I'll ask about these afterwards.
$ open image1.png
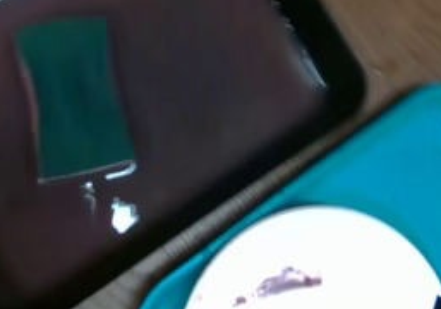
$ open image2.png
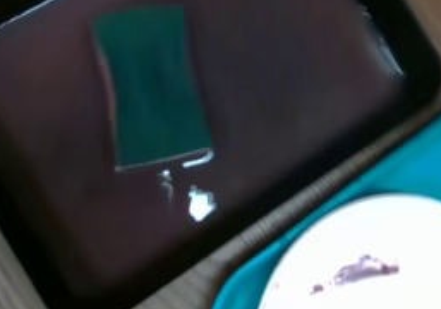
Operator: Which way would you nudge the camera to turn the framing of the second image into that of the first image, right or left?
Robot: Right.
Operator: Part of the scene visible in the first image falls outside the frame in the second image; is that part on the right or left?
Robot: Right.
